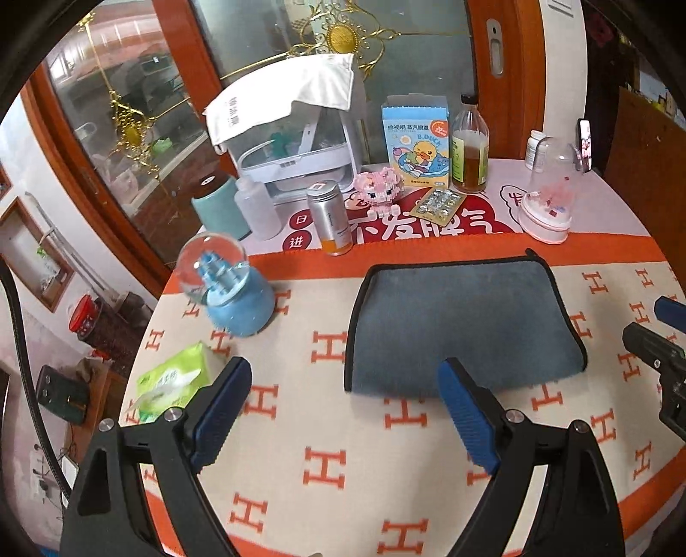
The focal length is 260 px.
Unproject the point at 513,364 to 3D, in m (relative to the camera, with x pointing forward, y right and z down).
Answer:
(0.235, 0.187, 0.081)

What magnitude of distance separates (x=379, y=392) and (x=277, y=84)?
19.31 inches

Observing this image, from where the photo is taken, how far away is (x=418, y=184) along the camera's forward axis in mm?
496

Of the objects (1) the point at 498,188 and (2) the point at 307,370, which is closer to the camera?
(2) the point at 307,370

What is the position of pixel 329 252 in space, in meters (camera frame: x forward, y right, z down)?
(0.417, -0.018, -0.061)

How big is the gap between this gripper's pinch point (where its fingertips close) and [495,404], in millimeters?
78

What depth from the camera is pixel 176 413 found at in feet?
0.225

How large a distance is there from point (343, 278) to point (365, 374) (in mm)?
167

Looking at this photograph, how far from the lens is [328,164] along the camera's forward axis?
0.465 meters

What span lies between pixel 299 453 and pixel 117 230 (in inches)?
47.13

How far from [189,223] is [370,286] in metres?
0.934

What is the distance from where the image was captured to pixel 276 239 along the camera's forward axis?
19.33 inches

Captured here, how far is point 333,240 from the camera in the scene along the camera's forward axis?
397 mm

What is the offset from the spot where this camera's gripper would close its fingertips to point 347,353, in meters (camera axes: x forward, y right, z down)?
(0.153, 0.007, 0.035)

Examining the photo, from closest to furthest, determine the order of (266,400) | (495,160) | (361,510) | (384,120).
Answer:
(361,510)
(266,400)
(384,120)
(495,160)

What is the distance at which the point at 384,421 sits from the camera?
0.842ft

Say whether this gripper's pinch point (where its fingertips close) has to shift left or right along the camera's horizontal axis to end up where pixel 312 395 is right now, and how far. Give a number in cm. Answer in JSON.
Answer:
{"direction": "left", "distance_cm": 3.3}

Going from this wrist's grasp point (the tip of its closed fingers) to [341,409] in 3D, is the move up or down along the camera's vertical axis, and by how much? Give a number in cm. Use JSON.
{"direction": "down", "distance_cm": 9.9}

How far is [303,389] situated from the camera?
0.299m

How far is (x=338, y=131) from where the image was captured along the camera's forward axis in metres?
0.429

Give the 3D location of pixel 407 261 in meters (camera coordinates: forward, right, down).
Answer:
(0.384, 0.100, -0.043)

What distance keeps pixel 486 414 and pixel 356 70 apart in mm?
575

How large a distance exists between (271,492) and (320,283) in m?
0.295

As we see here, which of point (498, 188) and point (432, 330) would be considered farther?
point (498, 188)

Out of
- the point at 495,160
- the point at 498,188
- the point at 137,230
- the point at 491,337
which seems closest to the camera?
the point at 491,337

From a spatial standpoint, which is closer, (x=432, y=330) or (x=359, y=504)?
(x=359, y=504)

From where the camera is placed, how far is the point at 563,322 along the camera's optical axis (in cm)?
24.5
